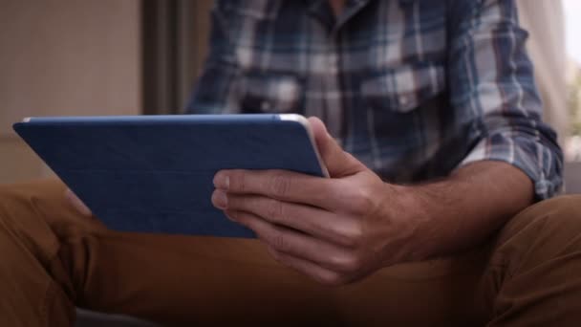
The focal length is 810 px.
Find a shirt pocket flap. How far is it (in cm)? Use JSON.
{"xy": [404, 87], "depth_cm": 113.5}
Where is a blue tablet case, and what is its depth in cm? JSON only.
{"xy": [165, 163], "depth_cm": 69.7}
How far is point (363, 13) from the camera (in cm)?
118.3
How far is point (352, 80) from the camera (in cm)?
117.6
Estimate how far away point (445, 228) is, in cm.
77.4
